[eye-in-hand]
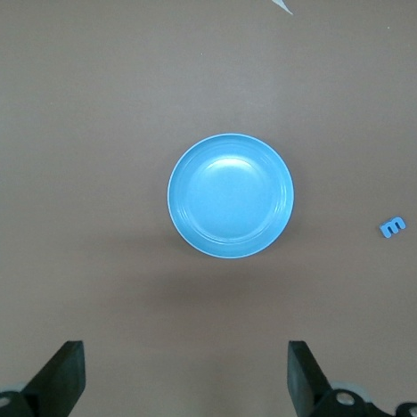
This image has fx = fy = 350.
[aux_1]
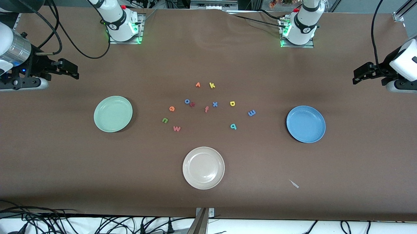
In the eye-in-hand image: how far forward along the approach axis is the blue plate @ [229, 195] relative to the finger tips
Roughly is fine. 40 centimeters
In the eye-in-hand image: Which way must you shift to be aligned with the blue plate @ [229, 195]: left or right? right
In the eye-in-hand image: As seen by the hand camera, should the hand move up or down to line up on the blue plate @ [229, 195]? up
